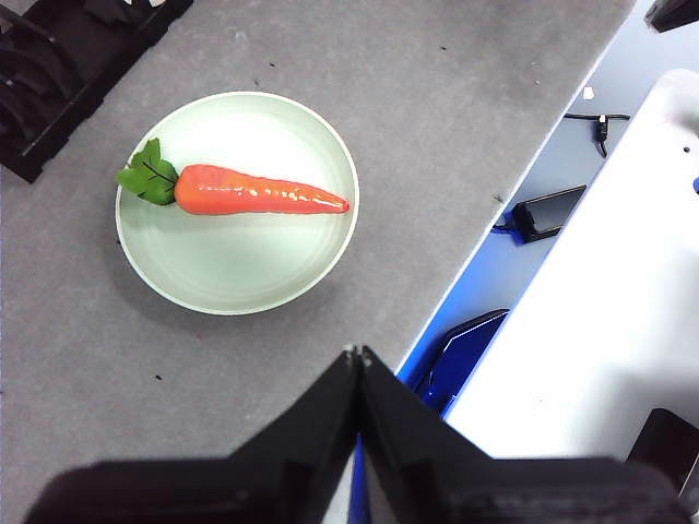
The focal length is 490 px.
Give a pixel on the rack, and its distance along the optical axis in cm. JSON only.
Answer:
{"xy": [56, 64], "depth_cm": 44.9}

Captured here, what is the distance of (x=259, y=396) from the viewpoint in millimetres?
387

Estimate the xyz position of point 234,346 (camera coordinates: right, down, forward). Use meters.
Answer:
(-0.099, 0.067, 0.398)

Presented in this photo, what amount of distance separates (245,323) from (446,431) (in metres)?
0.335

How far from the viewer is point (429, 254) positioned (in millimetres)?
418

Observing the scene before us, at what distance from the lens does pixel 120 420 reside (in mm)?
383

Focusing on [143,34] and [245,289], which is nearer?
[245,289]

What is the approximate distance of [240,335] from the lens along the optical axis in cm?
40.1

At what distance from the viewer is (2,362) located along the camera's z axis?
0.397 meters

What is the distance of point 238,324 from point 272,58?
0.846 feet

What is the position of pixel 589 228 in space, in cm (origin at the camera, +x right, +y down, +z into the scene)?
(19.3, -2.8, 41.6)

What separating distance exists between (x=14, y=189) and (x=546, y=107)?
483mm

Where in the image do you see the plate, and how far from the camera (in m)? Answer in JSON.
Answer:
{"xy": [234, 257], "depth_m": 0.416}

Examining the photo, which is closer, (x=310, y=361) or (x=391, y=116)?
(x=310, y=361)

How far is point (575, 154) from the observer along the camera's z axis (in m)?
1.368

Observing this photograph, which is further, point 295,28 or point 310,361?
point 295,28

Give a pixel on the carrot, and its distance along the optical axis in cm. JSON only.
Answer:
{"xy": [257, 195], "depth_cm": 40.3}

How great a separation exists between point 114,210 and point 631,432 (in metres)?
0.451

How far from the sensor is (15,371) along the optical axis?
15.53 inches

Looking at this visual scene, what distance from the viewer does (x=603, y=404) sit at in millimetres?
369
